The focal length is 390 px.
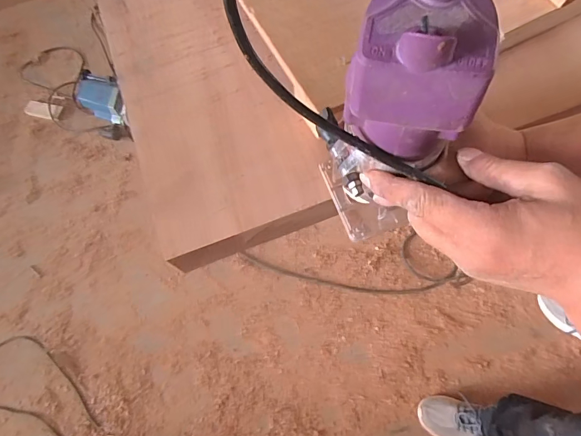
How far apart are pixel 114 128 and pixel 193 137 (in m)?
1.12

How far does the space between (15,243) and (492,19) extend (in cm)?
145.8

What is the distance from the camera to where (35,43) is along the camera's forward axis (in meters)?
1.51

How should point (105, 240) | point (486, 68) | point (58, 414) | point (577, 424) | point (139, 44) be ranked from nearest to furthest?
point (486, 68), point (139, 44), point (577, 424), point (58, 414), point (105, 240)

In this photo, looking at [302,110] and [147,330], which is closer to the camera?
[302,110]

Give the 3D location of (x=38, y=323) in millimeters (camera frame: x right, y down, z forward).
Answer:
(-762, 321, 1171)

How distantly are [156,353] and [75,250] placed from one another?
1.406 ft

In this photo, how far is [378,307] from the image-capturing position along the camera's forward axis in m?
1.16

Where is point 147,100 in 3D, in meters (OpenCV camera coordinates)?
(-0.154, -0.126, 0.417)

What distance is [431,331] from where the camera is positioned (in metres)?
1.12

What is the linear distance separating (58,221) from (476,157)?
135.3 cm

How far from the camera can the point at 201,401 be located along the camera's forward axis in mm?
1099

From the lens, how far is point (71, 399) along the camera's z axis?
1101 millimetres

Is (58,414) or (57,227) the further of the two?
(57,227)

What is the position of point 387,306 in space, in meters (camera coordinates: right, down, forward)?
(0.289, 0.266, 1.157)

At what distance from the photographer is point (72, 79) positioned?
143.1cm

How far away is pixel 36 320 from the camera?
3.846 feet

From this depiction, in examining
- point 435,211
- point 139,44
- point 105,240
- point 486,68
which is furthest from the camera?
point 105,240

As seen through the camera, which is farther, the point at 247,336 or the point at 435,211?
the point at 247,336

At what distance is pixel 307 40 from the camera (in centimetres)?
37.5

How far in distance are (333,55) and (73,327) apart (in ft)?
3.83

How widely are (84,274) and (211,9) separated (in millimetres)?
1040

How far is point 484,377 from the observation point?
1.06 m
